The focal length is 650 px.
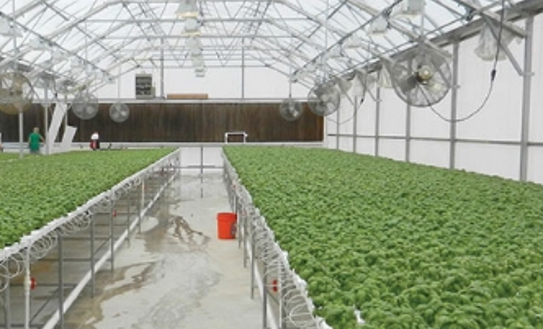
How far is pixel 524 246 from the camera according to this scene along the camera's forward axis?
594 cm

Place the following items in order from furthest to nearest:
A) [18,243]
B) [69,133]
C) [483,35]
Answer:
1. [69,133]
2. [483,35]
3. [18,243]

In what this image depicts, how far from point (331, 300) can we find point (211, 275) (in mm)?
6837

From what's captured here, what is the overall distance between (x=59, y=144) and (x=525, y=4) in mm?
21668

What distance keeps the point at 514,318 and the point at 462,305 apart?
27 centimetres

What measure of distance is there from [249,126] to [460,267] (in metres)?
29.5

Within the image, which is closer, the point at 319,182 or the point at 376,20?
the point at 319,182

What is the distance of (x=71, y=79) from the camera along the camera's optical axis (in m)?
29.4

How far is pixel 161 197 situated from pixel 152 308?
12.5 m

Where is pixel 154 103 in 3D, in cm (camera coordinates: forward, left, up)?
(3349, 622, 320)

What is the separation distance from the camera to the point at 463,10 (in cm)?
1623

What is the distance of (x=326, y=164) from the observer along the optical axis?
17439mm

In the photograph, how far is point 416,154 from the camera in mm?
22081

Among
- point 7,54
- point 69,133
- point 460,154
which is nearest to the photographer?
point 460,154

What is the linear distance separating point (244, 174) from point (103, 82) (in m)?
21.4

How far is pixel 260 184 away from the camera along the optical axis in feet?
34.7

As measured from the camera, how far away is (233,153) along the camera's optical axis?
21980 mm

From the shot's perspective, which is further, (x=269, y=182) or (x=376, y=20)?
(x=376, y=20)

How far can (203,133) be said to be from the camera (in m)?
34.1

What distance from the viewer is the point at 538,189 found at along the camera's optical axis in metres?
11.3

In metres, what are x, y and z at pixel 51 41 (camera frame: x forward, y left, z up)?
(22.70, 8.10, 4.52)

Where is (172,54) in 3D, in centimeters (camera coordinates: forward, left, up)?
(3324, 523, 575)

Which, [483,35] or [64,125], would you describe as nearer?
[483,35]
